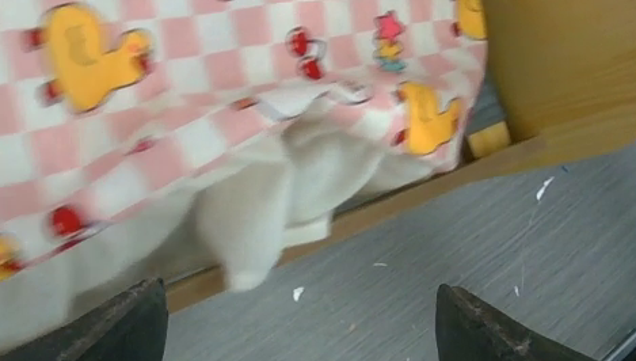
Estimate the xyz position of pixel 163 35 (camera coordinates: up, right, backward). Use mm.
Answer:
(56, -60, -233)

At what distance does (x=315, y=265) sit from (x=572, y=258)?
0.235m

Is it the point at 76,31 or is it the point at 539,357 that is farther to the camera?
the point at 76,31

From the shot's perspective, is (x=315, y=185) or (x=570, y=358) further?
(x=315, y=185)

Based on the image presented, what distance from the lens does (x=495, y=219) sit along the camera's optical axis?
0.460 metres

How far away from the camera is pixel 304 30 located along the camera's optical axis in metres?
0.266

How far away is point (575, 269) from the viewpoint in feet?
1.599

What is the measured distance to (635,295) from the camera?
0.512 metres

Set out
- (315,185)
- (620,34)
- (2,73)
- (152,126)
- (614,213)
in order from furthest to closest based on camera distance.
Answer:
(614,213)
(620,34)
(315,185)
(152,126)
(2,73)

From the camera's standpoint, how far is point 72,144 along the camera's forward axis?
8.05 inches

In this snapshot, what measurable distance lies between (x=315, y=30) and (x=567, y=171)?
31.8 centimetres

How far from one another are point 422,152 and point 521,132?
0.131 metres

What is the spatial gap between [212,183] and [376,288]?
8.33 inches

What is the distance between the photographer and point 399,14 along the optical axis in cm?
29.2

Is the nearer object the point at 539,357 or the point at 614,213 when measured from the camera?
the point at 539,357

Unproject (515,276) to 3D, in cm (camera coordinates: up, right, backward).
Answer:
(-7.6, 15.6, -46.0)

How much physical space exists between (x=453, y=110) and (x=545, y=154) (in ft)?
0.349

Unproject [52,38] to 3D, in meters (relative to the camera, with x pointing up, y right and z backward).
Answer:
(0.049, -0.092, -0.204)

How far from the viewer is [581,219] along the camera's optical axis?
0.497 m

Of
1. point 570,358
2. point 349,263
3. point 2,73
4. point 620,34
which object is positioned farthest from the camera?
point 349,263

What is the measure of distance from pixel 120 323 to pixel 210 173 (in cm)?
11.5

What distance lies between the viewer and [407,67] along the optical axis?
0.291 m

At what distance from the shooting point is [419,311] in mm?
419
